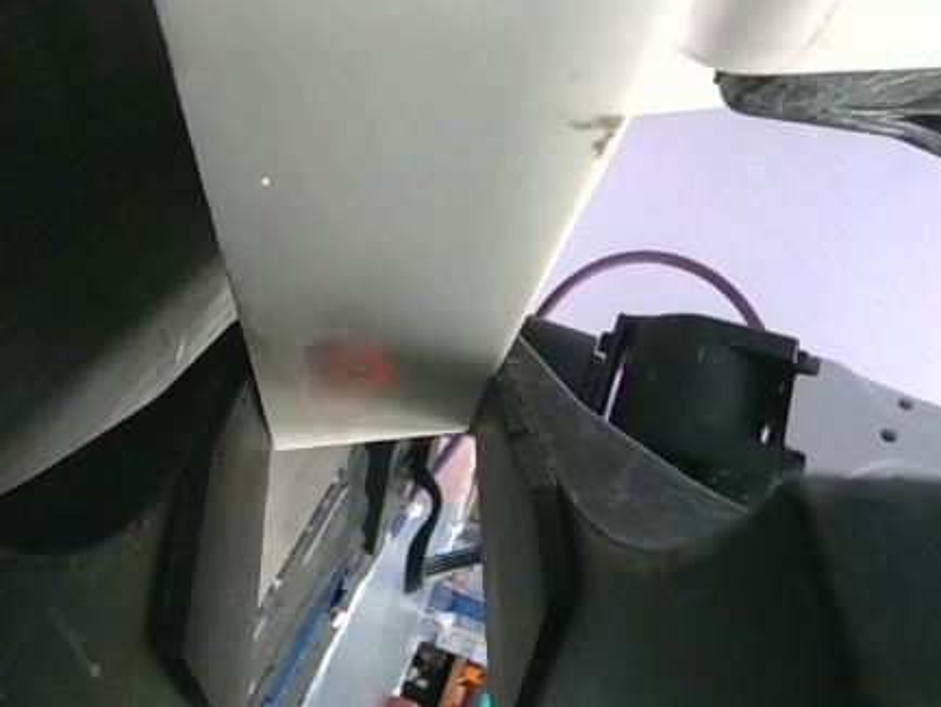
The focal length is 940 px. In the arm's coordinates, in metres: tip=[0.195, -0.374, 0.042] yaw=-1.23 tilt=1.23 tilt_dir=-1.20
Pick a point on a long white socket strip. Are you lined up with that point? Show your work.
Long white socket strip: at (396, 29)
Spot straight below the gripper: (197, 292)
Gap right in the picture ≈ -0.031 m (measured parallel to the ground, though from here the point appears right of the landing spot)
Gap up in the picture ≈ 0.085 m
Picture right, in the arm's axes = (cos(yaw), sin(yaw)) = (cos(-1.23), sin(-1.23)) = (0.334, -0.942)
Picture up, in the arm's axes = (-sin(yaw), cos(yaw)) = (0.942, 0.334)
Move = gap right × picture right + gap up × picture up = -0.031 × (0.334, -0.942) + 0.085 × (0.942, 0.334) = (0.070, 0.058) m
Goal = tip + move = (0.195, -0.374) + (0.070, 0.058) = (0.265, -0.316) m
Length of the move = √(0.070² + 0.058²) = 0.091 m
Lined up (within 0.02 m)? 0.091 ≥ 0.02, so no
